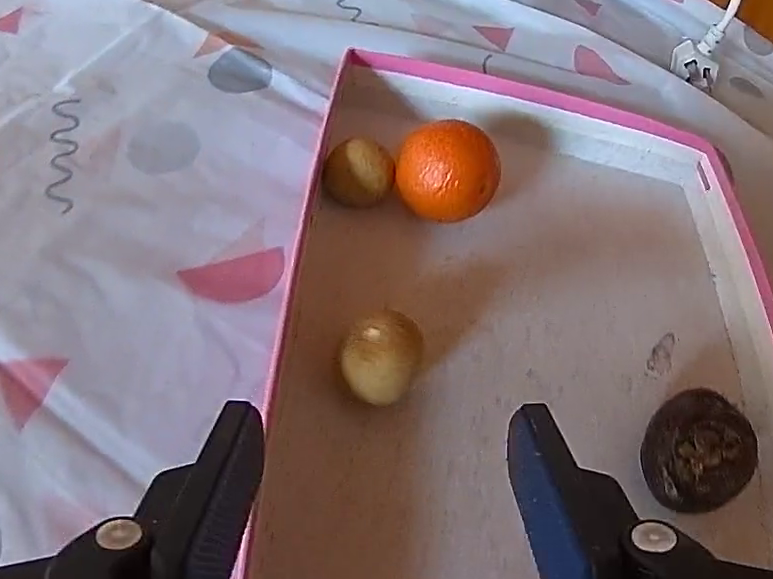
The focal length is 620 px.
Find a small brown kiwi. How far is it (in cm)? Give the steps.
Location: (359, 171)
Edge pixels: (322, 173), (393, 173)
Span in pixels = 393 − 322 = 71 px
Actual span ≈ 2.6 cm
Distance from the camera = focal length × actual span / span in pixels = 620 × 2.6 / 71 = 22.7 cm
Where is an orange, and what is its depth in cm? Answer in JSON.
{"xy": [449, 171], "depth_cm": 21.3}
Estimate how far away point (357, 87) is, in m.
0.256
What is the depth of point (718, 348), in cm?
22.7
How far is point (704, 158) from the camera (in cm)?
26.8
